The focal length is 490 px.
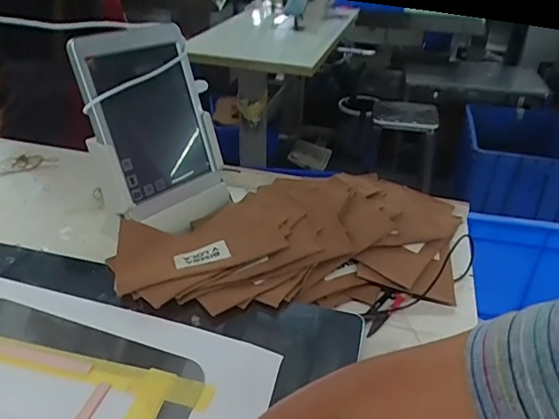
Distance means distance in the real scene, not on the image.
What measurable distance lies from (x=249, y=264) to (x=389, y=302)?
0.527 feet

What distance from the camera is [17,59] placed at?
115.6cm

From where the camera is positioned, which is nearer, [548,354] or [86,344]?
[548,354]

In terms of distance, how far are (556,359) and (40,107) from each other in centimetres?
126.0

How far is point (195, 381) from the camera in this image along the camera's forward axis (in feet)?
1.355

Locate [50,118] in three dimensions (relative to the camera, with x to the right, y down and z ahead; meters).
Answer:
(-0.566, -0.225, 1.217)

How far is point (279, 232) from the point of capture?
1.794ft

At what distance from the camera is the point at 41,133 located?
1.249 metres

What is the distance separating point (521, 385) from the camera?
225 millimetres

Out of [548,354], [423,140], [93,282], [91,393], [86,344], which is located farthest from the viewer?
[423,140]

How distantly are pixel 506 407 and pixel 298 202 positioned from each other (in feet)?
1.230

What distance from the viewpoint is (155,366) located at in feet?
1.391

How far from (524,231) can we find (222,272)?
0.511 meters

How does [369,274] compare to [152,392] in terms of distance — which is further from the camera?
[369,274]

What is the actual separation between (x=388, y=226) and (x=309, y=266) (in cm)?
11.2

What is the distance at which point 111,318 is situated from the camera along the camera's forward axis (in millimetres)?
468

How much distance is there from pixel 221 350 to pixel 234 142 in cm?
183.5

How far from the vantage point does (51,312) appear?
0.479m

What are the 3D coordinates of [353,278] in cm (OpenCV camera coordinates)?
(8.0, 7.5, 53.6)

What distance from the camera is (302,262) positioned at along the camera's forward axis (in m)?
0.527

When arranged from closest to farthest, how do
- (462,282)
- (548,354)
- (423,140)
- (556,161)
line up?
(548,354), (462,282), (556,161), (423,140)

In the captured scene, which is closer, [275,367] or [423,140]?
[275,367]

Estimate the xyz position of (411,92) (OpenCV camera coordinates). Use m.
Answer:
(0.700, -0.617, 2.607)
